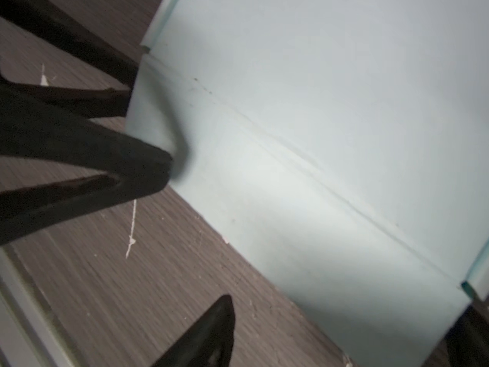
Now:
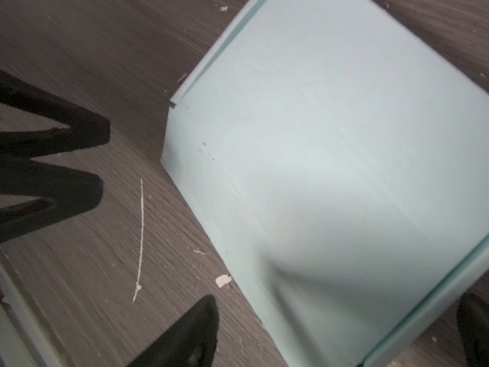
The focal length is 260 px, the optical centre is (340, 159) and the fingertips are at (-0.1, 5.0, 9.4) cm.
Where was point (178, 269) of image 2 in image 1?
[177, 222]
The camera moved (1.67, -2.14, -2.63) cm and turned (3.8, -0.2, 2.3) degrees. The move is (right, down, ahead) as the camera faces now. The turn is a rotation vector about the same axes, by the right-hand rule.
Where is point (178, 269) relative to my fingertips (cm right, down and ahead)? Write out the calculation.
Same point in image 1: (177, 222)
Lens distortion: small, but non-square pixels can throw off triangulation
Depth by eye ≈ 17.2 cm
Right of the camera ≈ -10.7 cm
Down from the camera ≈ 6.8 cm
From the fingertips = (right, down, depth) - fingertips = (-10.7, 6.8, 17.2) - (-0.1, 5.0, 9.4) = (-10.6, 1.8, 7.8) cm
If I closed now, would that point be between the fingertips? no
